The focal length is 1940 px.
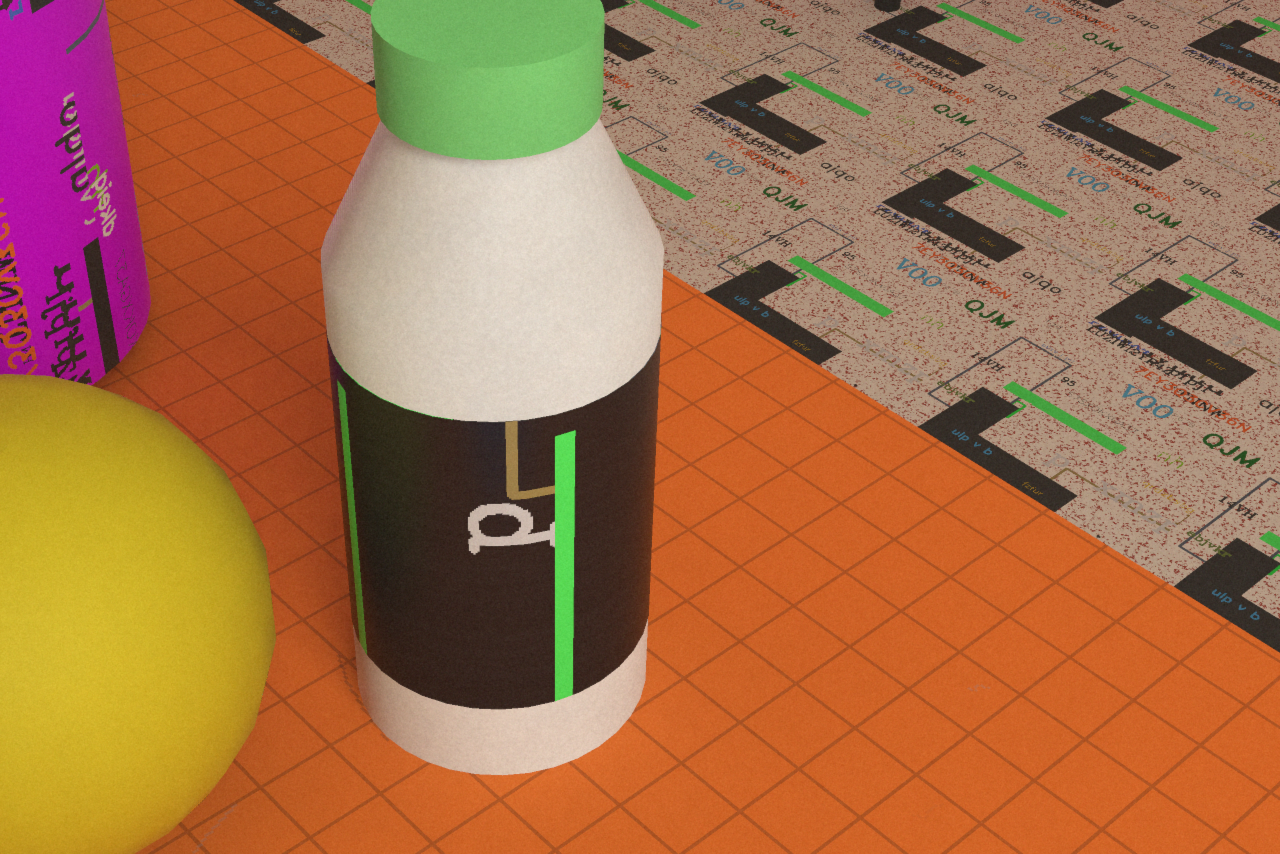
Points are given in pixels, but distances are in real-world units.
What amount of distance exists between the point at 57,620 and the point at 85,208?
4.98 inches

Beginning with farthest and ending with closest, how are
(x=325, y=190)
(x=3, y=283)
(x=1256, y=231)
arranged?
(x=1256, y=231), (x=325, y=190), (x=3, y=283)

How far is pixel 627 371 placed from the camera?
0.267 metres

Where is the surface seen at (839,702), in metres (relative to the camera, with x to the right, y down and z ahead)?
(0.033, 0.045, 0.319)

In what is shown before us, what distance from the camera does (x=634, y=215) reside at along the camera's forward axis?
0.264m

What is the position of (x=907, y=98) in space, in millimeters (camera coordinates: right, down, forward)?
(266, -326, 1926)

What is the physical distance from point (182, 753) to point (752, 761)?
0.093 metres

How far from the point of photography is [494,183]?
0.814ft

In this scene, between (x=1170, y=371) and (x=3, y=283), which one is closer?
(x=3, y=283)

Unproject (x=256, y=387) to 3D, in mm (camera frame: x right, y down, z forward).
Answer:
(-75, -8, 381)

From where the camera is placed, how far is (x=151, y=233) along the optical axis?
423mm

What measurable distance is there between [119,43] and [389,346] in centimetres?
26.7

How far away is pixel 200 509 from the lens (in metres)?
0.267

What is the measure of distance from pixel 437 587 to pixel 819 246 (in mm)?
1454

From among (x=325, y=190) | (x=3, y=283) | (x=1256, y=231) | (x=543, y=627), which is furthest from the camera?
(x=1256, y=231)

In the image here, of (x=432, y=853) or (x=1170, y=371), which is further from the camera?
(x=1170, y=371)

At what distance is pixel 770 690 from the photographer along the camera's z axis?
321 mm

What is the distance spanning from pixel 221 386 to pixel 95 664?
13.8 cm

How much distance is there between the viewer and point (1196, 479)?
1473 millimetres

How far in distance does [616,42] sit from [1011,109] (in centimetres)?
40.9

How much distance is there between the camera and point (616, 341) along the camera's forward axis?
26.2cm

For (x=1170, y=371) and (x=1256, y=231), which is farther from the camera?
(x=1256, y=231)

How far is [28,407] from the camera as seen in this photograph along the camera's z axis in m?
0.266
